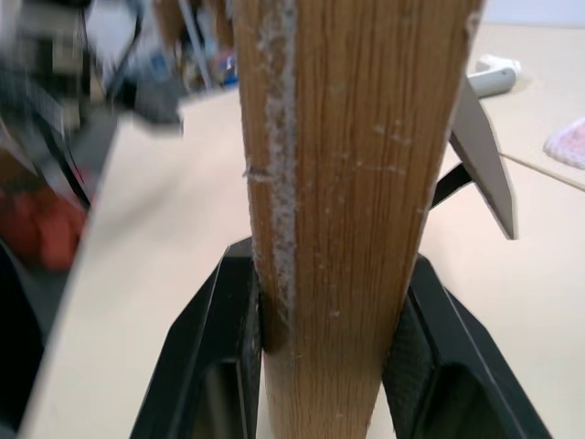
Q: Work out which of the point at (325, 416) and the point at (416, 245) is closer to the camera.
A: the point at (416, 245)
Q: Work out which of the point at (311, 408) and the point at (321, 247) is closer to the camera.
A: the point at (321, 247)
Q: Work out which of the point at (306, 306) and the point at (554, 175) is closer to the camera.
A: the point at (306, 306)
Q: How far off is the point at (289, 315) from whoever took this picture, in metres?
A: ~0.066 m
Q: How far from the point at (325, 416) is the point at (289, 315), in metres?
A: ~0.040 m
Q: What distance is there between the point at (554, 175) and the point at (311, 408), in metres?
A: ~0.283 m
